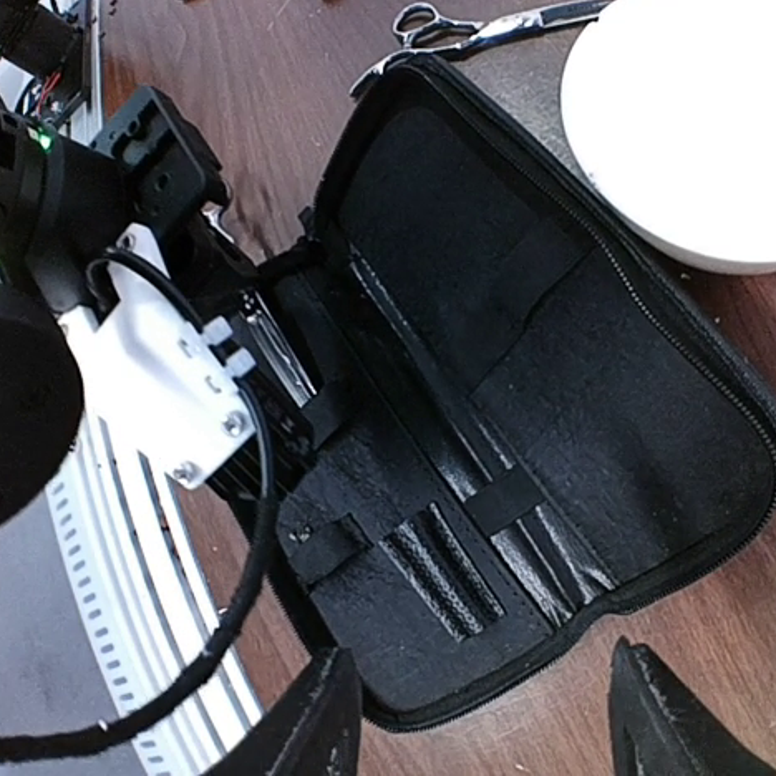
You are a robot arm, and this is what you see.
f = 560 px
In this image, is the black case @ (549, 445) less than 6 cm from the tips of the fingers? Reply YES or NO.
NO.
